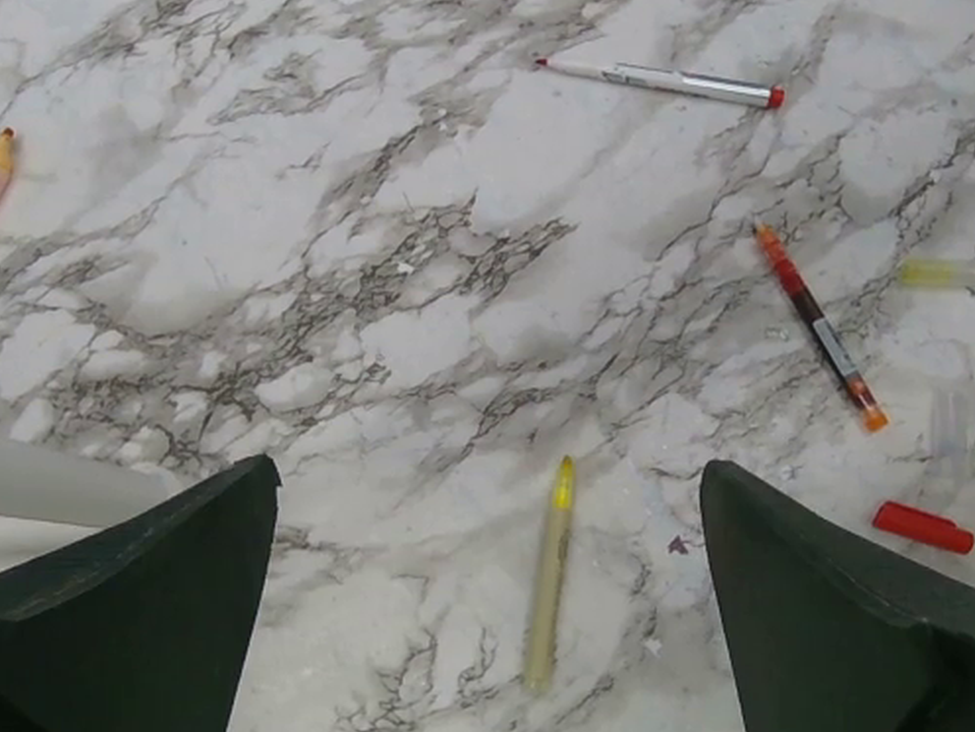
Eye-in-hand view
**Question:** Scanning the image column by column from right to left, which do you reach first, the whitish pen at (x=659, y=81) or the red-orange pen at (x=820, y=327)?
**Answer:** the red-orange pen

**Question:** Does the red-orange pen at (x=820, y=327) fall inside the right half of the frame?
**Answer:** yes

